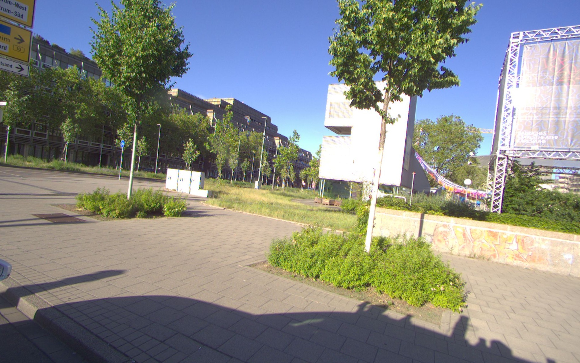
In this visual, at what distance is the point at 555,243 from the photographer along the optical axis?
690 cm

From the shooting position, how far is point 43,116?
5531cm

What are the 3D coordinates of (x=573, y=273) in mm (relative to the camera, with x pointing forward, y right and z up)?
(6716, 6357, -1821)

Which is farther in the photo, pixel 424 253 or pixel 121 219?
pixel 121 219

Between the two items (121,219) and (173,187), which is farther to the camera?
(173,187)

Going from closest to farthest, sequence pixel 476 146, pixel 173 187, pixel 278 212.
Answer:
pixel 278 212, pixel 173 187, pixel 476 146

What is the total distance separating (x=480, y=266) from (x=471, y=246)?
1.13 metres

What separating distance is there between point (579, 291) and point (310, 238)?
5.14 meters

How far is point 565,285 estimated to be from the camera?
5904 millimetres

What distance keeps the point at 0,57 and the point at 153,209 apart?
21.7 ft

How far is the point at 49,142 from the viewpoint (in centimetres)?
5652

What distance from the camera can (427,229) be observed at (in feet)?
27.0

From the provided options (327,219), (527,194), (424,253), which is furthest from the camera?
(527,194)

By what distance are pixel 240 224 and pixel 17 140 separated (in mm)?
65077

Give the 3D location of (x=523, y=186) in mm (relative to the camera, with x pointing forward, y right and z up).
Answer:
(13990, 10869, 151)

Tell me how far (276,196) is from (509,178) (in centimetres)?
1858

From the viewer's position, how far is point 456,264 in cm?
672

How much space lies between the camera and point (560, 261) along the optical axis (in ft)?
22.4

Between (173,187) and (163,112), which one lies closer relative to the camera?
(163,112)

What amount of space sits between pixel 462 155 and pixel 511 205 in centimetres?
5810

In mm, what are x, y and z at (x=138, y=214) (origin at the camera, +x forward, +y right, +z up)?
(7782, -4000, -635)

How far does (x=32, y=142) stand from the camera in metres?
53.9

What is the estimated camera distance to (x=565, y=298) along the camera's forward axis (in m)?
5.07
